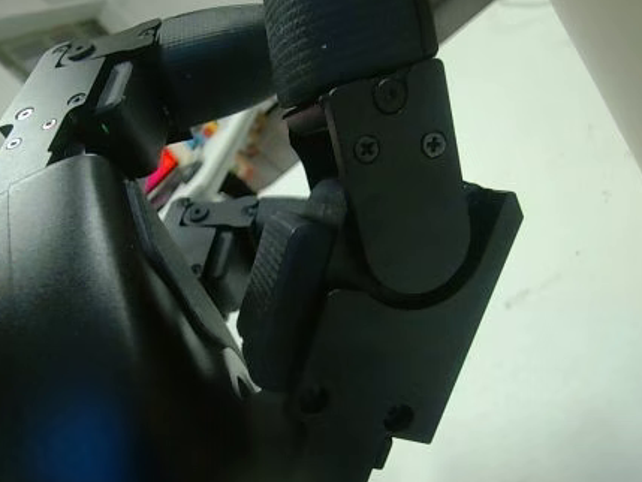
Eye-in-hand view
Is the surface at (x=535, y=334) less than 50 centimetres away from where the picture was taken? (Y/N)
Y

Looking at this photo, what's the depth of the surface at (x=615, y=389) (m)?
0.165 metres.

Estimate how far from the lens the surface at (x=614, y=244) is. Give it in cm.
Maybe 21.0 centimetres.

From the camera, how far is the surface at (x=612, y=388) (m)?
0.166 metres from the camera.

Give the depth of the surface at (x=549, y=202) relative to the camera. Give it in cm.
Maybe 25.7 centimetres.

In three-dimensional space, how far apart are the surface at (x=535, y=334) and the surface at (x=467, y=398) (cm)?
Straight line: 4.0 centimetres.

